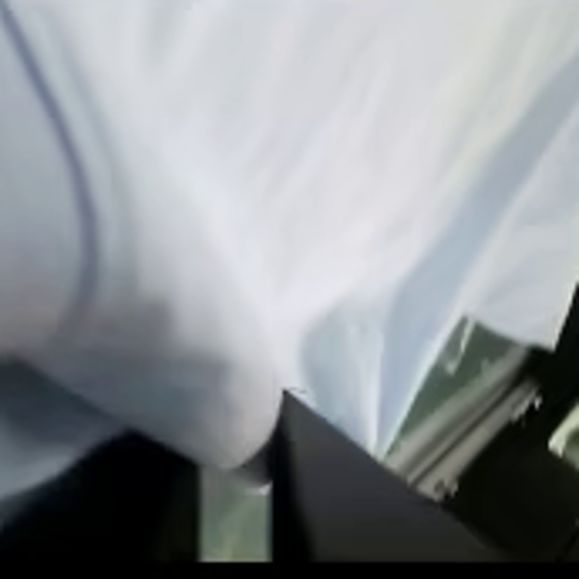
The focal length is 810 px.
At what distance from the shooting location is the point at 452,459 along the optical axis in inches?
19.60

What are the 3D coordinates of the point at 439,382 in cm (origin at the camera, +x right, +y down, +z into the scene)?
(7.5, 4.7, 41.0)

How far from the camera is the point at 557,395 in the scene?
0.585 m

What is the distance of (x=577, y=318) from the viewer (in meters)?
0.564

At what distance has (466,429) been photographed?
52.4 cm

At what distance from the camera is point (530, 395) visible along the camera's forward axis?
1.889 feet

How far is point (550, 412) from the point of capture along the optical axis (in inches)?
23.22

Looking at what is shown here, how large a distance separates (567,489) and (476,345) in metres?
0.147

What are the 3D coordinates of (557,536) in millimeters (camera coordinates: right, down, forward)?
(158, 147, 486)

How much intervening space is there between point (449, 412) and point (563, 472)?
0.100 metres

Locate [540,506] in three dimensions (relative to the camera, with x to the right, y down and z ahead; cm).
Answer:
(15.2, 13.2, 50.0)

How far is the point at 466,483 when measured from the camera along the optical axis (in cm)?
51.2

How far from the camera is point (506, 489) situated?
508 mm

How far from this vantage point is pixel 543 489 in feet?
1.666
